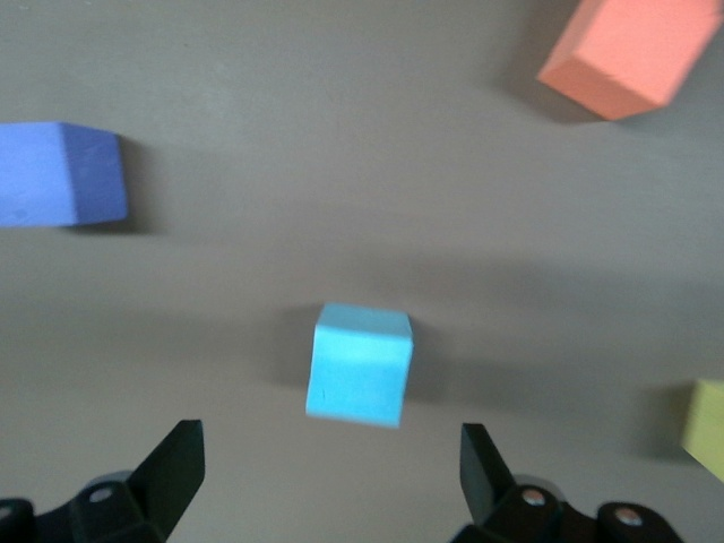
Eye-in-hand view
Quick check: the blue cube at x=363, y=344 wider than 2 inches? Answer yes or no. yes
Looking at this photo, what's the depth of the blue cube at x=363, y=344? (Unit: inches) 10.9 inches
